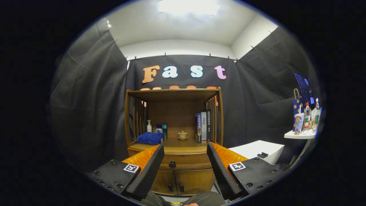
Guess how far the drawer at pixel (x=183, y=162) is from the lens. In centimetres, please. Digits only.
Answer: 46.4
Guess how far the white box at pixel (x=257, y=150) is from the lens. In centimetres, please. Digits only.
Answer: 54.5
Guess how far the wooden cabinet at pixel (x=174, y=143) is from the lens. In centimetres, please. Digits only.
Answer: 67.0
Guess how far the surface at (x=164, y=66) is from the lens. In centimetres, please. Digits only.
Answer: 157.5
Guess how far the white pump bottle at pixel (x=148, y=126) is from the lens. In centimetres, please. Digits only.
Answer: 81.2
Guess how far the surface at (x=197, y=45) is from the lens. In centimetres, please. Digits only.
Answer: 233.6
